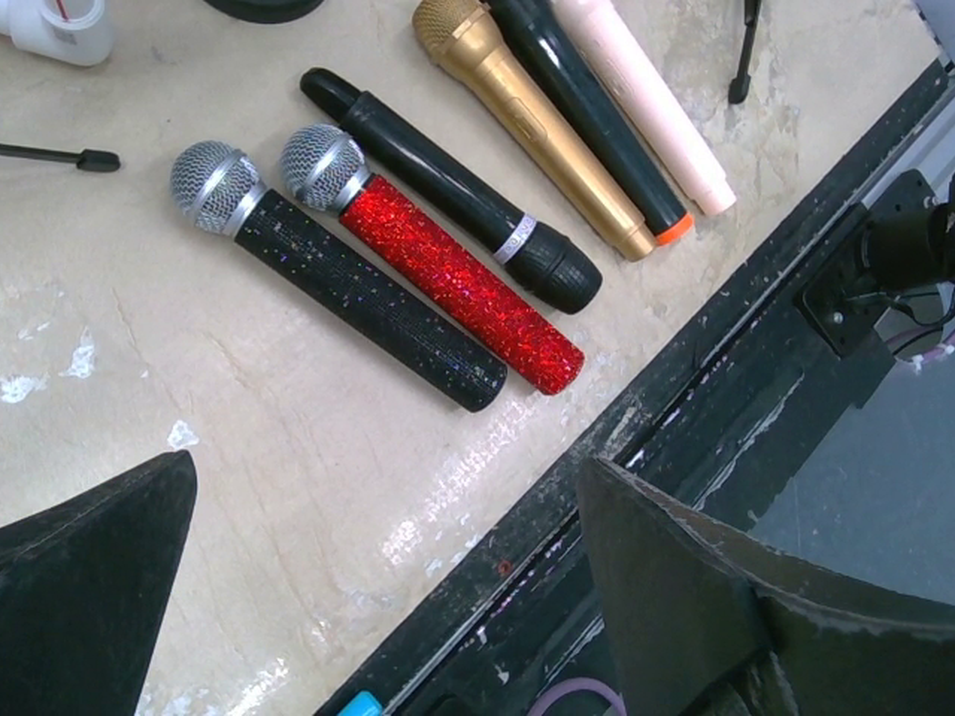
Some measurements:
how far is the pink microphone @ (617, 73) off the gripper centerline, left or right?
right by 0.152 m
Does aligning the hand with the gold microphone @ (454, 29) involve moving right? (Y/N)
Y
the dark microphone @ (537, 254) less than 0.57 m from the end effector fingertips
(Y/N)
Y
How far is it, along the gripper's heading, from the fingertips to the gold microphone @ (454, 29)?
0.355 m
How far is it, along the gripper's heading, from the fingertips to the pink microphone @ (617, 73)?
0.384 m
